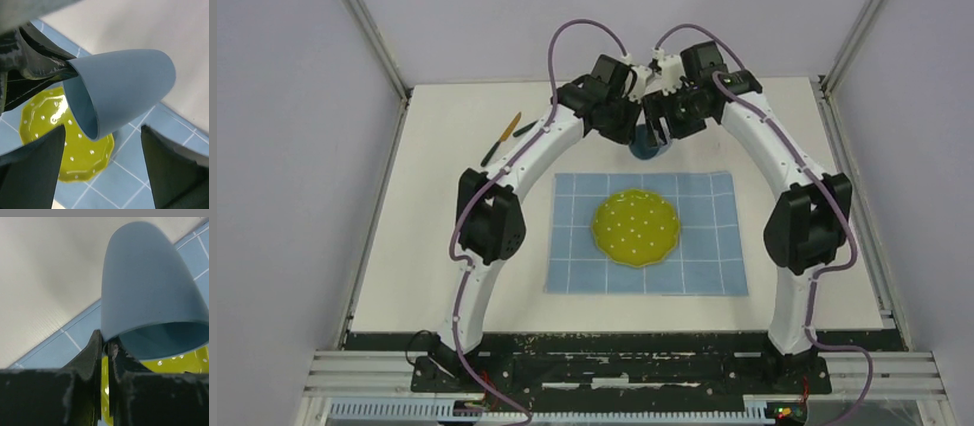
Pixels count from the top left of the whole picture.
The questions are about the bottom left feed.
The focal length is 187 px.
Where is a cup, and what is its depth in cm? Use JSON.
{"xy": [147, 287], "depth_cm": 11.2}
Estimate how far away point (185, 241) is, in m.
0.28
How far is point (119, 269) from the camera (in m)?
0.13
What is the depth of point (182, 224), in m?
0.28
